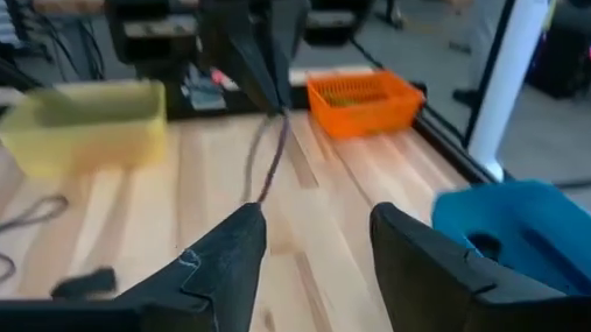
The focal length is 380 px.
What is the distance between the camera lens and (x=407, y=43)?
3.803 metres

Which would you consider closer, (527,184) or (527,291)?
(527,291)

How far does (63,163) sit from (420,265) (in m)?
0.485

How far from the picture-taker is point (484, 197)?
0.362 meters

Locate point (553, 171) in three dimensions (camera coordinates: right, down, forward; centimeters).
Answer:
(133.4, 2.9, 198.4)

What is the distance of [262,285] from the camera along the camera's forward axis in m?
0.336

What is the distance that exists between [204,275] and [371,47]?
385.1 centimetres

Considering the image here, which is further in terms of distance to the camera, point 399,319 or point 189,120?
point 189,120

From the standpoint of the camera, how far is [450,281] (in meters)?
0.066

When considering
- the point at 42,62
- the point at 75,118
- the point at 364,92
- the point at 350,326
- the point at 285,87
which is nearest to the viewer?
the point at 285,87

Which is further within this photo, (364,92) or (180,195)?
(364,92)

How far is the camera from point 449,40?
386.9cm

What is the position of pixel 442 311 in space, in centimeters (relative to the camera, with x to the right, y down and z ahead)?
(2.6, 2.6, 6.9)

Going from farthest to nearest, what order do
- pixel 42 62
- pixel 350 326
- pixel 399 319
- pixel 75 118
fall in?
pixel 42 62, pixel 75 118, pixel 350 326, pixel 399 319

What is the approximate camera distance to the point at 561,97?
272.7 cm

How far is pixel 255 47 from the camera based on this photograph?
0.242 m

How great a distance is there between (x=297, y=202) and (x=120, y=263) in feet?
0.630

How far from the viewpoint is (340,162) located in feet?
1.656

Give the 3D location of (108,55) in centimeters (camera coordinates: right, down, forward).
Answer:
(-77.8, -46.2, 154.7)

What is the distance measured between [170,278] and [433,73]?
3330mm

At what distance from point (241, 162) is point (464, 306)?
0.447 metres

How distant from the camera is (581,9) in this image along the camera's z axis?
109.55 inches

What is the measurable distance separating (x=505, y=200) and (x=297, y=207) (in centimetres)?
20.8
